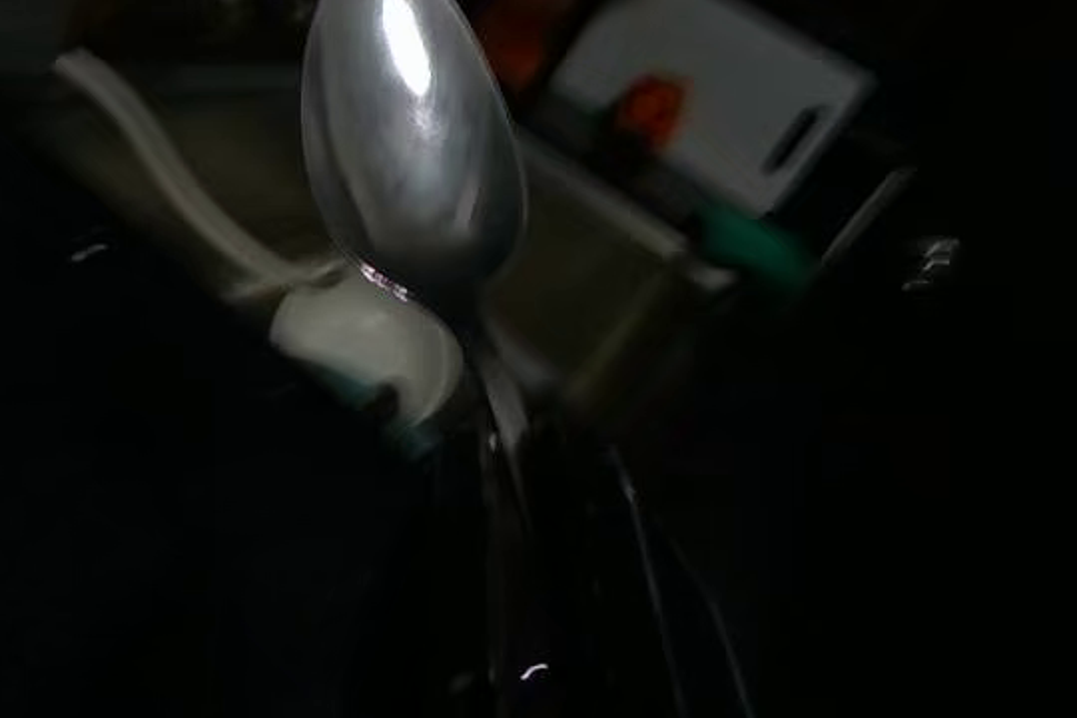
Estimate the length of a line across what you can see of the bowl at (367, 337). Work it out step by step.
Real size ≈ 14.6 cm
Edge pixels: (289, 293), (456, 387)
Apparent size = sqrt((456 - 289)^2 + (387 - 293)^2) = 192 px
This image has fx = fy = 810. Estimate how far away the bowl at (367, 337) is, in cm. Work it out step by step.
Depth = focal length * real size / apparent size = 810 * 14.6 / 192 = 61.6 cm
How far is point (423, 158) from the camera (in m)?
0.127
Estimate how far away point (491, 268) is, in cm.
13.8
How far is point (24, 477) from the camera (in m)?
0.210
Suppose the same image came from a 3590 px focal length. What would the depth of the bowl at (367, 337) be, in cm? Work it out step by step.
Depth = focal length * real size / apparent size = 3590 * 14.6 / 192 = 273.0 cm
